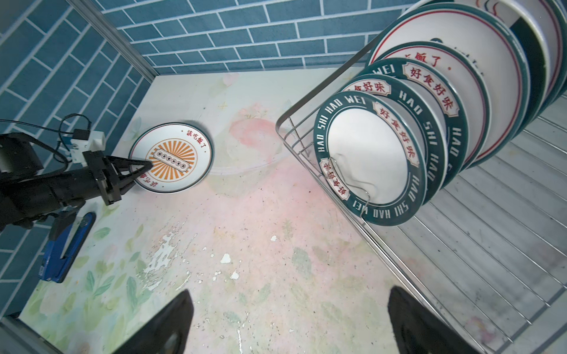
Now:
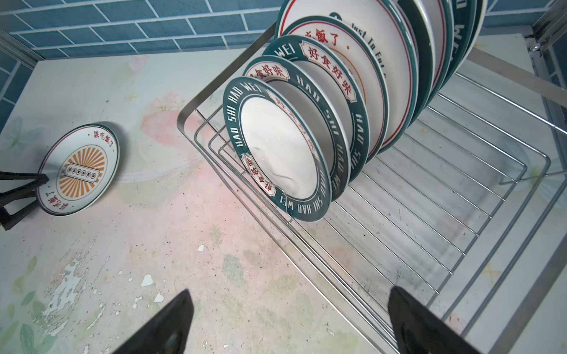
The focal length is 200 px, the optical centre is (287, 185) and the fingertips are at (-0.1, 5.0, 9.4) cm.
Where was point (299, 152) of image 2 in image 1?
[386, 160]
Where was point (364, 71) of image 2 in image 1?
[464, 90]
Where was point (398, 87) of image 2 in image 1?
[501, 104]
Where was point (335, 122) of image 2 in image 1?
[437, 132]
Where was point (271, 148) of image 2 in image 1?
[354, 155]
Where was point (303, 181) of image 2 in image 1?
[384, 187]
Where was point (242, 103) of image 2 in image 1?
[336, 114]
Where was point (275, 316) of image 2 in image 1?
[340, 312]
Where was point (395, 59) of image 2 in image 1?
[501, 78]
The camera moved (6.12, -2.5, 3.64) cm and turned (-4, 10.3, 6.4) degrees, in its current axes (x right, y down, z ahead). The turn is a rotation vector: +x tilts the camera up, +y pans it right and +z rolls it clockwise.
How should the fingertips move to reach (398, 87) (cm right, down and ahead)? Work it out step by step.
Same point in image 1: (501, 104)
Lens distortion: small
Without the rotation = (501, 104) rotated by (4, -10.3, -6.4) degrees = (432, 82)
Shift in x = 432 - 398 = 34 px
Pixels from centre = 432 - 287 = 145 px
Depth = (focal length × move right - pixels from centre × move ahead) / shift = (200 × 6.12 - 145 × 3.64) / 34 = (1224 - 527.8) / 34 = 696.2 / 34 = 20.5 cm
Right of the camera ≈ 11.4 cm
Down from the camera ≈ -9.4 cm
Offset = (right, down, depth) - fingertips = (11.4, -9.4, 20.5) - (-0.1, 5.0, 9.4) = (11.5, -14.4, 11.1) cm
Between the fingers? no
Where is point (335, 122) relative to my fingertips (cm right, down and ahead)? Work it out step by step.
Same point in image 1: (437, 132)
Lens distortion: small
Without the rotation = (437, 132) rotated by (4, -10.3, -6.4) degrees = (383, 110)
Shift in x = 383 - 335 = 48 px
Pixels from centre = 383 - 287 = 96 px
Depth = (focal length × move right - pixels from centre × move ahead) / shift = (200 × 6.12 - 96 × 3.64) / 48 = (1224 - 349.44) / 48 = 874.56 / 48 = 18.2 cm
Right of the camera ≈ 4.4 cm
Down from the camera ≈ -5.3 cm
Offset = (right, down, depth) - fingertips = (4.4, -5.3, 18.2) - (-0.1, 5.0, 9.4) = (4.5, -10.3, 8.8) cm
Between the fingers? no
